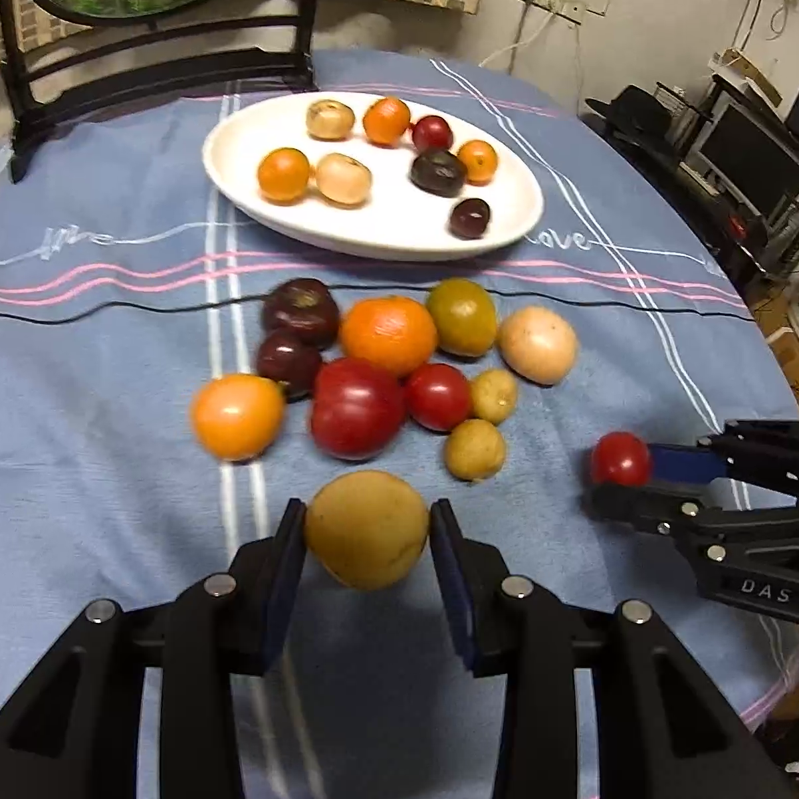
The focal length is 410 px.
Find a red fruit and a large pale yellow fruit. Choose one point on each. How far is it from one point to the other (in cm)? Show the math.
Red fruit: at (357, 401), depth ~ 15.5 cm
Large pale yellow fruit: at (368, 521), depth ~ 10.6 cm
Offset across the image ~ 3.3 cm
Depth offset = 15.5 - 10.6 = 4.9 cm
Straight-line distance = sqrt(offset across the image**2 + depth offset**2) = sqrt(3.3**2 + 4.9**2) = 5.9 cm
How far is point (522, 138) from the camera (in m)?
0.361
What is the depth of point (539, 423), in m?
0.201
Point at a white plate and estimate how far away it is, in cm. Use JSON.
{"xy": [401, 224], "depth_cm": 25.4}
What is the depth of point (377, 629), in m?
0.144
